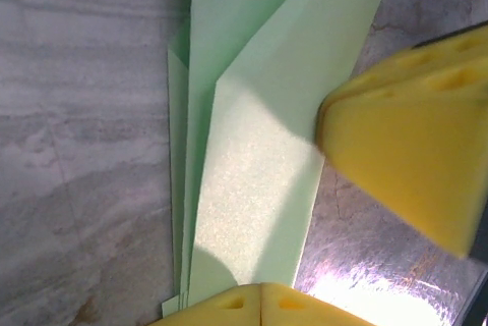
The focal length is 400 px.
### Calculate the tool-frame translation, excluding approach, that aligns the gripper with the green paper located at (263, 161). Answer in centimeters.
0.1 cm to the right, then 3.3 cm up.

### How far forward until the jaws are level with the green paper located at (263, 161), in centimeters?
Roughly 1.0 cm.

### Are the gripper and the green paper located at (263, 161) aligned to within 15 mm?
No

